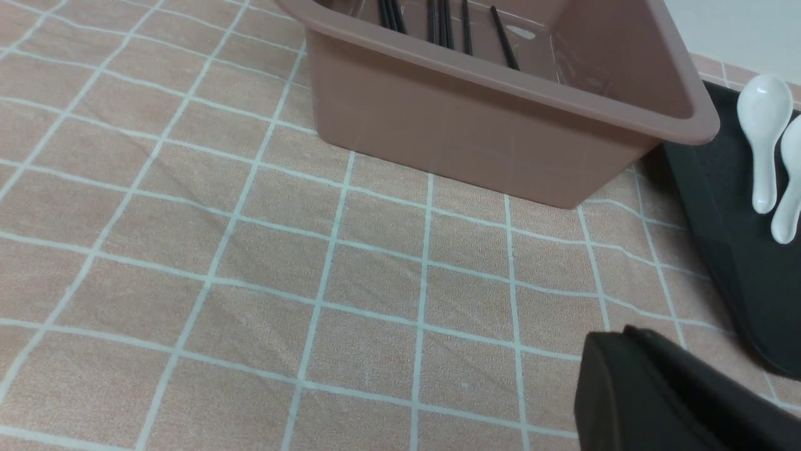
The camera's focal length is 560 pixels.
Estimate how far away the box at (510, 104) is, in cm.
27.9
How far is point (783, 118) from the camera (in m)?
0.44
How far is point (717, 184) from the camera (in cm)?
39.7
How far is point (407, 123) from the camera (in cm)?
28.1
